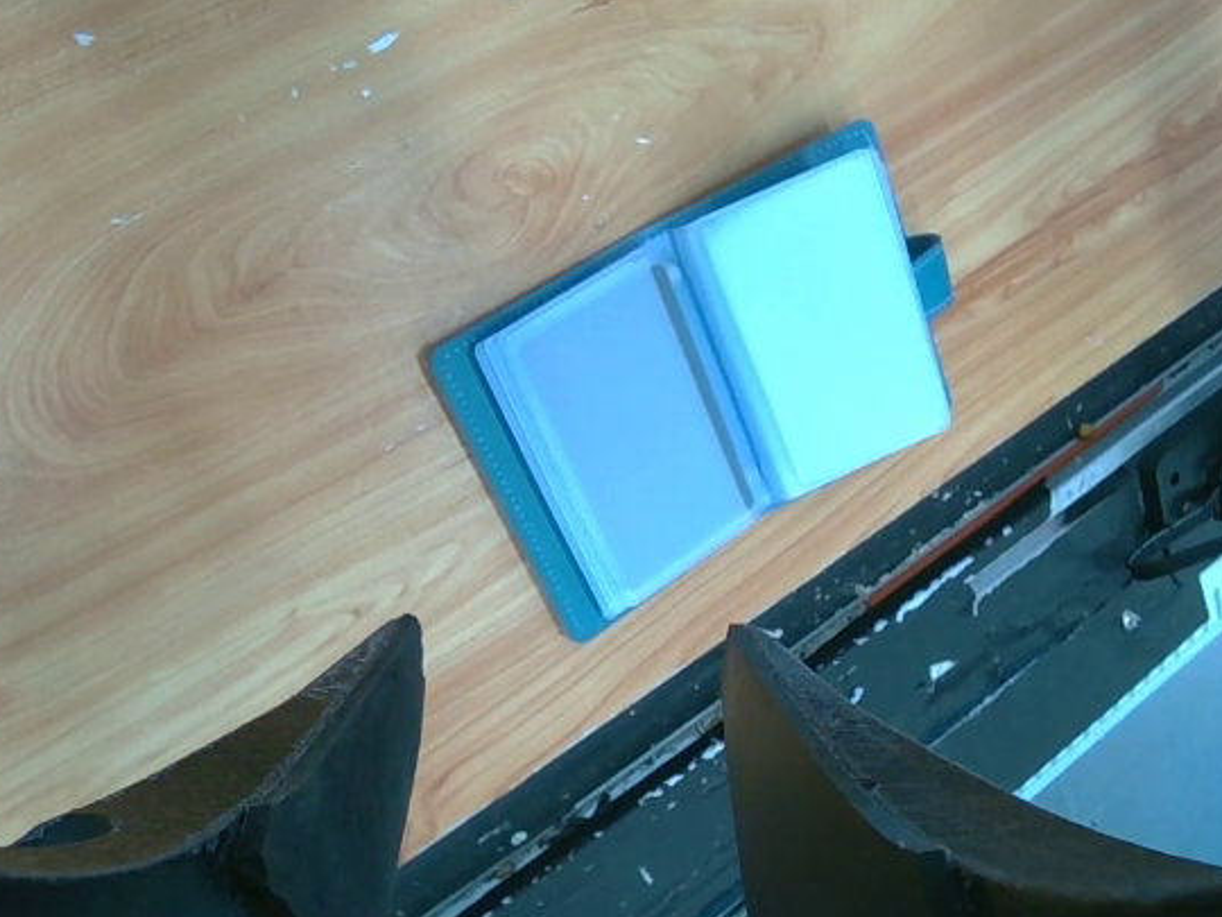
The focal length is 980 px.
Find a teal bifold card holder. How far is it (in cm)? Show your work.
Location: (713, 372)
Endpoints: (499, 499), (943, 250)
Size in pixels = sqrt((943 - 499)^2 + (499 - 250)^2) = 509 px
True size ≈ 16.0 cm
Distance = focal length * true size / size in pixels = 980 * 16.0 / 509 = 30.8 cm
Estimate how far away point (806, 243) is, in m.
0.286
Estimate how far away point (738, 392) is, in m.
0.307
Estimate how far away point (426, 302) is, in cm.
27.0
